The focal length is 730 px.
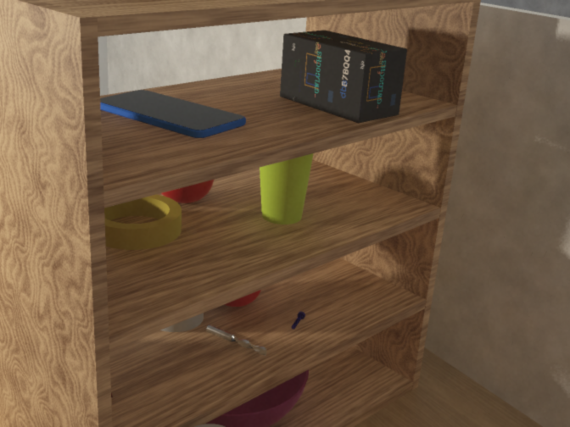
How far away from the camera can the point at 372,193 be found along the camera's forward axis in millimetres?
955

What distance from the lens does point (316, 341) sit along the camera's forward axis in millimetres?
866

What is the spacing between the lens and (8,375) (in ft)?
2.542

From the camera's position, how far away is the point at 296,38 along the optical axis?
0.818 m

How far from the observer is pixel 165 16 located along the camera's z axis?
1.795ft

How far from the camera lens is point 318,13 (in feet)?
2.166

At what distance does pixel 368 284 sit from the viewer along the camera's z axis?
100.4 cm

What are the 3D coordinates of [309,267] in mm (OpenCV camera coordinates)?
(25, 57, 774)

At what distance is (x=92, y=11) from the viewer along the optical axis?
0.529 metres

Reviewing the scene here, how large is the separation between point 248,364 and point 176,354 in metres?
0.082

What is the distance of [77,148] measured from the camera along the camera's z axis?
54.4 centimetres

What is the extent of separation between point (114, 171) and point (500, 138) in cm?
54.5

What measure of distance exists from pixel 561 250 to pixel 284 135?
0.402 metres

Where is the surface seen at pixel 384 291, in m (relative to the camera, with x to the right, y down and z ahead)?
(0.133, 0.104, 0.989)

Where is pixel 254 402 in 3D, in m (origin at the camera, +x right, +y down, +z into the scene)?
(-0.039, 0.245, 0.954)

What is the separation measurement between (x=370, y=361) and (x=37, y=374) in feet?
1.678

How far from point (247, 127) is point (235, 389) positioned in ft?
0.898

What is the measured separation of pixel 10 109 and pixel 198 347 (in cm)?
35.4

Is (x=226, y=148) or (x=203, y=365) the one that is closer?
(x=226, y=148)
